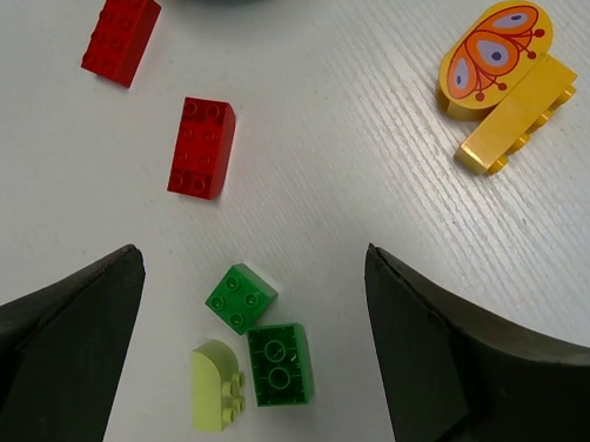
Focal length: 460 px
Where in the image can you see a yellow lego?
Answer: (x=517, y=116)
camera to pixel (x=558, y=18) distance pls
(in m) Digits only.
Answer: 0.263
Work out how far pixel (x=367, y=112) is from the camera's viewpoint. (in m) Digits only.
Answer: 0.288
